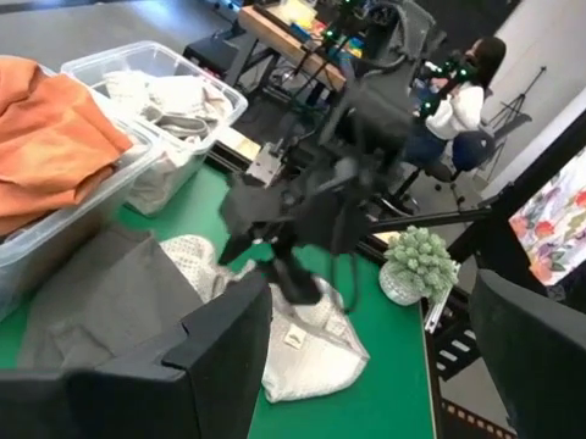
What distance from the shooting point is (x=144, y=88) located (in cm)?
62.5

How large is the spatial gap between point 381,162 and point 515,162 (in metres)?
4.34

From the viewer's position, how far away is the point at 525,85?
3779 mm

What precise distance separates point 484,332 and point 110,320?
448mm

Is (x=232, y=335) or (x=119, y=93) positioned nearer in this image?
(x=232, y=335)

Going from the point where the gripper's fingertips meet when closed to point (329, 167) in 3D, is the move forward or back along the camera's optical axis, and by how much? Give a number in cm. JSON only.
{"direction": "forward", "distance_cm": 26.1}

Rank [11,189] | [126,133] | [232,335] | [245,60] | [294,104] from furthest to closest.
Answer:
[294,104] > [245,60] > [126,133] > [11,189] > [232,335]

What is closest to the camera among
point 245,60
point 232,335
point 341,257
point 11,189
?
point 232,335

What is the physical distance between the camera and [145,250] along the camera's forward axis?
0.53 m

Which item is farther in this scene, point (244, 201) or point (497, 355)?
point (244, 201)

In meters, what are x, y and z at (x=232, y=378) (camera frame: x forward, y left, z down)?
(0.076, 0.011, 0.030)

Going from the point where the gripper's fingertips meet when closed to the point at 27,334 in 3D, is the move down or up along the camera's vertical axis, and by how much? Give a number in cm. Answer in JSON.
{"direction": "down", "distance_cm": 9.6}

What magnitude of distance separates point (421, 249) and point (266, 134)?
187.3cm

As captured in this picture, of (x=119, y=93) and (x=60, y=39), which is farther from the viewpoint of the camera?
(x=60, y=39)

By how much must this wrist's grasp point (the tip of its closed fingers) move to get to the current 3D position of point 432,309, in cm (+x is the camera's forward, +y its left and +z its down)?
(73.1, -28.7, 17.7)

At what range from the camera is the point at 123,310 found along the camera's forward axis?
46.8 centimetres

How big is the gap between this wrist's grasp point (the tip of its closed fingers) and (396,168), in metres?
0.30

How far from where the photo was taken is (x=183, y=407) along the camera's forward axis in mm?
58

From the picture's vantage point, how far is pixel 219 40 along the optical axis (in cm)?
239.8

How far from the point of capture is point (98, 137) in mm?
415

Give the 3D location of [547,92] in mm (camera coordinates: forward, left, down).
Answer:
(3718, -2564, -1289)

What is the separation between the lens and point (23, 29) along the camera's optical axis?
223.6cm

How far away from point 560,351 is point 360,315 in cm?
68.7

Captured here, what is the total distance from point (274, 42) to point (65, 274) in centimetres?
163.4

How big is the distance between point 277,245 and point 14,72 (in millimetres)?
301

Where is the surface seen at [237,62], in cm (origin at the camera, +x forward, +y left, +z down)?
(207.7, 27.9, -80.8)

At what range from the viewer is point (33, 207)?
1.144 ft
